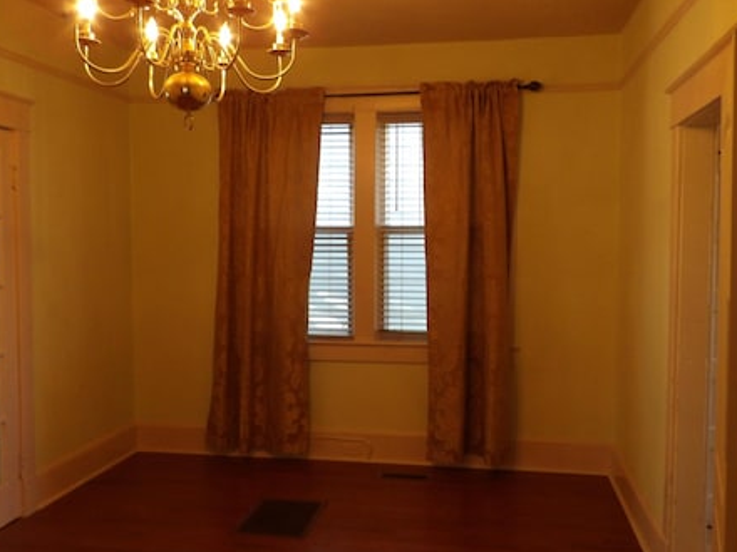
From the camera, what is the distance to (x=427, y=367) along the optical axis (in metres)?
4.29

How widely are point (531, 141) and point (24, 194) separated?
2.94m

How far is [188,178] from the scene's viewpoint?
455 centimetres

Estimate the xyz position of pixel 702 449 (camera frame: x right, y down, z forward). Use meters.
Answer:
(1.34, 0.69, 2.63)

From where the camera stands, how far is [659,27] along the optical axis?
303cm

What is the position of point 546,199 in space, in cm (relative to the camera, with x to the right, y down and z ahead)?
(113, -48, 418)

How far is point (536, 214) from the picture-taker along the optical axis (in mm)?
4197

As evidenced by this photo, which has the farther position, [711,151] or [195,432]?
[195,432]

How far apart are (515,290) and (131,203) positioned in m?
2.68

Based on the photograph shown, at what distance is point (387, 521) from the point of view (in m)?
3.52

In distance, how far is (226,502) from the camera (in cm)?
377

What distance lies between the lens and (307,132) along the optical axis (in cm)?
427

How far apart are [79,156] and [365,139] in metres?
1.76

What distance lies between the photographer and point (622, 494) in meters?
3.75

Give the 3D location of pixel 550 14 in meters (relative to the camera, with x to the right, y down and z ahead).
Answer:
(1.02, -1.47, 3.67)

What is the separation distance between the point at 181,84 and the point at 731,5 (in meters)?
1.77

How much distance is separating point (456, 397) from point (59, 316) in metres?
2.40

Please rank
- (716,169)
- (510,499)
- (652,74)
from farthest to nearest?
(510,499) → (652,74) → (716,169)

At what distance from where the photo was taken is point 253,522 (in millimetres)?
3501

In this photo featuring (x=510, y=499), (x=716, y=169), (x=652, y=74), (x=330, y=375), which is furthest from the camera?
(x=330, y=375)

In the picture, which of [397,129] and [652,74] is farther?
[397,129]

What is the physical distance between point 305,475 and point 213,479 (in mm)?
565

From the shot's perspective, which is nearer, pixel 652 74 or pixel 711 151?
pixel 711 151
